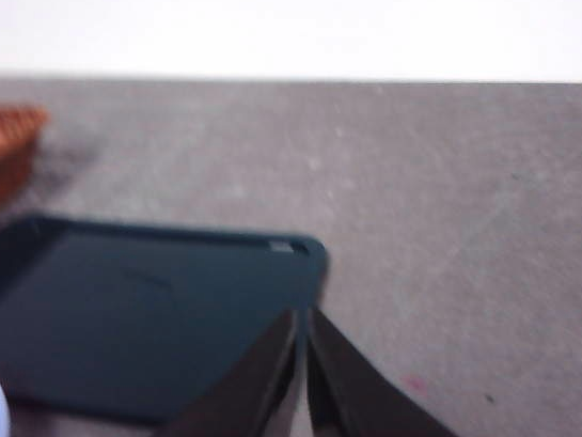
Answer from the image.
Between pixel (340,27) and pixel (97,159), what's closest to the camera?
pixel (97,159)
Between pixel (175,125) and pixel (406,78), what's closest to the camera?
pixel (175,125)
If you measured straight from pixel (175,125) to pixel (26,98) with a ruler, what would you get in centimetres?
27.4 centimetres
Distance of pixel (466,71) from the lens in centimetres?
68.5 centimetres
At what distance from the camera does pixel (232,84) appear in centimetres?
74.1 centimetres
